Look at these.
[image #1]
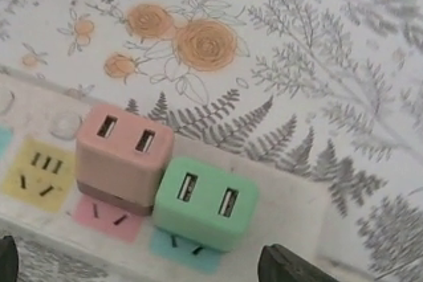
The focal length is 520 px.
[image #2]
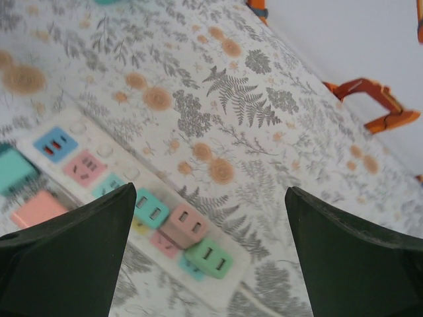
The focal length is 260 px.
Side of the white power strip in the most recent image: left.
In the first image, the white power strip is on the right.
